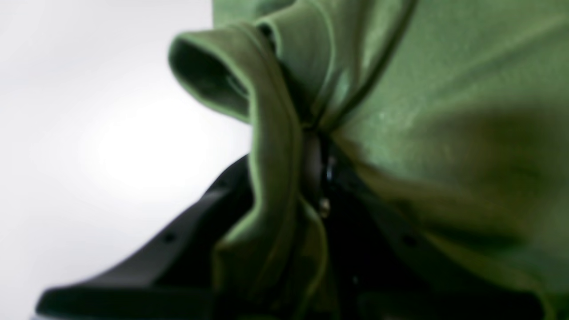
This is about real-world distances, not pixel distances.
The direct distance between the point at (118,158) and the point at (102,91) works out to 3 centimetres.
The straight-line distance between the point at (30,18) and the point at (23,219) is 11 centimetres.
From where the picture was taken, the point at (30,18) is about 12 centimetres away.
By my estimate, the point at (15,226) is 13 centimetres from the camera.
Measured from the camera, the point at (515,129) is 10 centimetres away.
